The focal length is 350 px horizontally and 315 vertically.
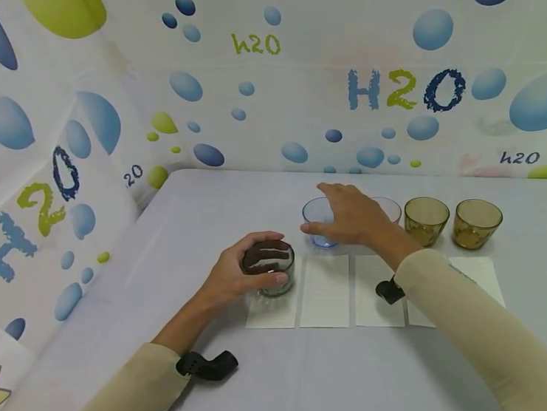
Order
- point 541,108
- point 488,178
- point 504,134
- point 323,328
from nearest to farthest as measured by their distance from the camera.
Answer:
1. point 323,328
2. point 541,108
3. point 504,134
4. point 488,178

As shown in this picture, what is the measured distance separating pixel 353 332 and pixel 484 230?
10.75 inches

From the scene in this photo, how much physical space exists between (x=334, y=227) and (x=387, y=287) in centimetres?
11.8

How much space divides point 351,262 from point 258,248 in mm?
158

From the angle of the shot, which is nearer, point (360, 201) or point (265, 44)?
point (360, 201)

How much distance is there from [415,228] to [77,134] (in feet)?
1.758

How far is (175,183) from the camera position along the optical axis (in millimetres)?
790

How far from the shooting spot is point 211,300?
0.471 metres

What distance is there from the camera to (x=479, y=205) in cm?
55.2

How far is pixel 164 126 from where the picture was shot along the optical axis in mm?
789

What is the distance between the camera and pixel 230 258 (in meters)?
0.505

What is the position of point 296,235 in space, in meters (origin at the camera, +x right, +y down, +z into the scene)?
(0.042, 0.061, 0.641)

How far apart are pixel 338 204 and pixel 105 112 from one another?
1.516 ft

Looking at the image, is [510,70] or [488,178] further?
[488,178]

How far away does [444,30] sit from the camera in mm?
487

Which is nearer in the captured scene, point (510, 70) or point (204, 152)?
point (510, 70)

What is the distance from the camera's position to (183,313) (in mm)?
468

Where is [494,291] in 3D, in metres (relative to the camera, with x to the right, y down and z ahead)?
(0.339, 0.149, 0.494)

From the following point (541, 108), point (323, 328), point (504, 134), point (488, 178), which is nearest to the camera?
point (323, 328)

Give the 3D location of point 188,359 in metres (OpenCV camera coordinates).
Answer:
(-0.100, 0.207, 0.459)

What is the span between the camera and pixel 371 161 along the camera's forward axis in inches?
28.74

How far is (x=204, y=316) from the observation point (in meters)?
0.474

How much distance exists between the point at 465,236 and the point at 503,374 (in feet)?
0.961
